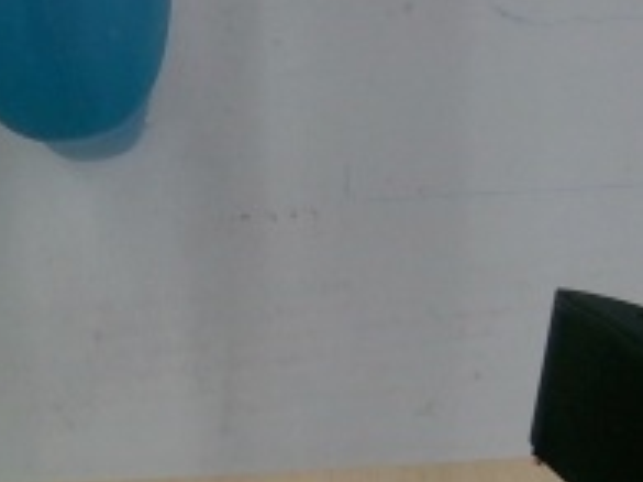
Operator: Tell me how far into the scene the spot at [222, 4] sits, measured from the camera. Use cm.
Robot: 30.5 cm
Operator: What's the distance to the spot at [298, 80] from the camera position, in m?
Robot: 0.316 m
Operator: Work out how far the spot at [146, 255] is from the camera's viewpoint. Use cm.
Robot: 30.5 cm
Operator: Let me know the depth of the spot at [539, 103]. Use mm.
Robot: 344 mm
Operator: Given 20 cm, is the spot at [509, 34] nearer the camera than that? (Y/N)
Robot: N
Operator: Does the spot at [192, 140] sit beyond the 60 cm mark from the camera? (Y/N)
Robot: N
